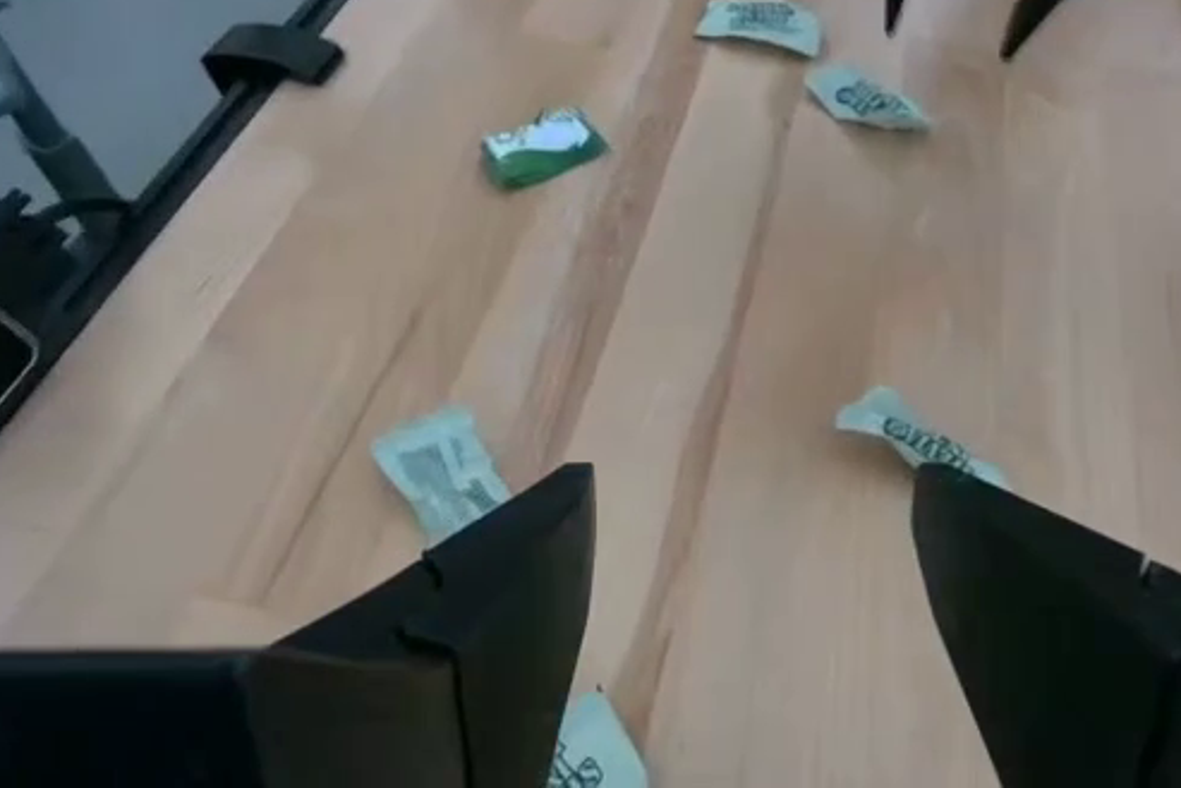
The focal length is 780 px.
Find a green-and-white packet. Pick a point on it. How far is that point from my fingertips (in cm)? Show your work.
Where the fingertips would meet: pixel (751, 493), depth ≈ 10.9 cm
Green-and-white packet: pixel (877, 415), depth ≈ 25.6 cm
Forward = object depth − fingertip depth = 25.6 − 10.9 = 14.7 cm
Right of the fingertips ≈ 5.6 cm
Down from the fingertips ≈ -0.1 cm
Total distance = √(forward² + right² + down²) = √(14.7² + 5.6² + (-0.1)²) = 15.7 cm
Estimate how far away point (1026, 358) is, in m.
0.28
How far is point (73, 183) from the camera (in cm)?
30.6
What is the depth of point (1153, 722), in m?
0.06
